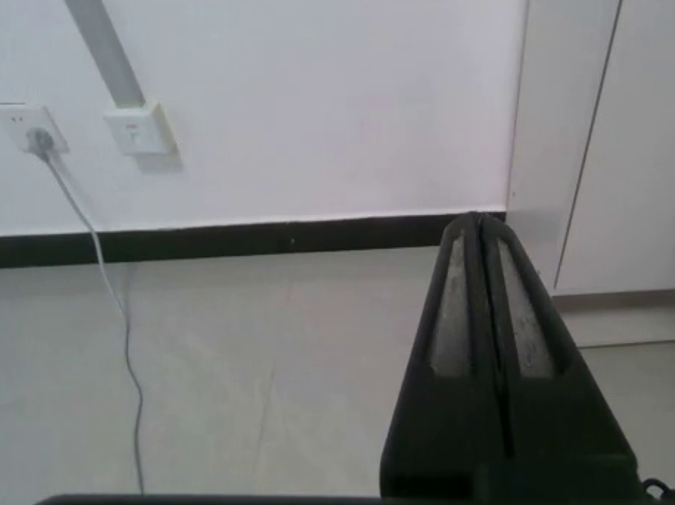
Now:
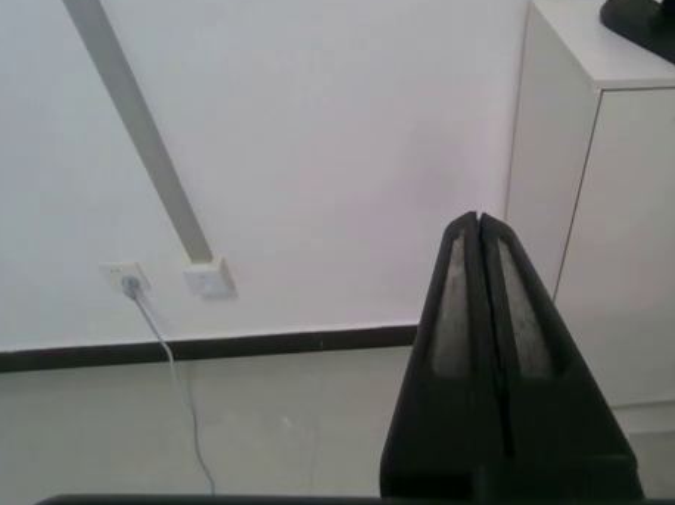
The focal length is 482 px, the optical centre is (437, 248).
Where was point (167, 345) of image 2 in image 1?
[98, 238]
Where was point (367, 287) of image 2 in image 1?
[347, 156]
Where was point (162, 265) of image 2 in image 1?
[80, 112]
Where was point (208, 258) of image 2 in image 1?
[138, 101]
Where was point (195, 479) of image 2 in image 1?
[119, 394]
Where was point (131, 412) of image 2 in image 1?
[47, 319]
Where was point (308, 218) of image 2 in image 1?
[267, 40]
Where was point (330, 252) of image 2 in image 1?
[298, 97]
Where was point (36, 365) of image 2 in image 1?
out of view
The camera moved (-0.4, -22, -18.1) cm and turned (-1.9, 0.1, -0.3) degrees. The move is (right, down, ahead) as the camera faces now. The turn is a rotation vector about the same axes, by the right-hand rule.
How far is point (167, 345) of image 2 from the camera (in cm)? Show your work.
Same point in image 1: (98, 238)
Lens distortion: small
With the camera's turn undone = (98, 238) rotated by (1.9, -0.1, 0.3) degrees = (96, 220)
Disparity in y = 220 - 345 = -125 px
Pixels from centre = 220 - 248 = -28 px
Depth = (focal length × move down - pixels from centre × move ahead) / disparity = (482 × (-22) - (-28) × (-18.1)) / (-125) = (-10604 - 506.8) / (-125) = -11110.8 / (-125) = 88.9 cm
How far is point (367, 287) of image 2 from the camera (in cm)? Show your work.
Same point in image 1: (347, 156)
Lens distortion: small
With the camera's turn undone = (347, 156) rotated by (1.9, -0.1, 0.3) degrees = (346, 139)
Disparity in y = 139 - 287 = -148 px
Pixels from centre = 139 - 248 = -109 px
Depth = (focal length × move down - pixels from centre × move ahead) / disparity = (482 × (-22) - (-109) × (-18.1)) / (-148) = (-10604 - 1972.9) / (-148) = -12576.9 / (-148) = 85.0 cm
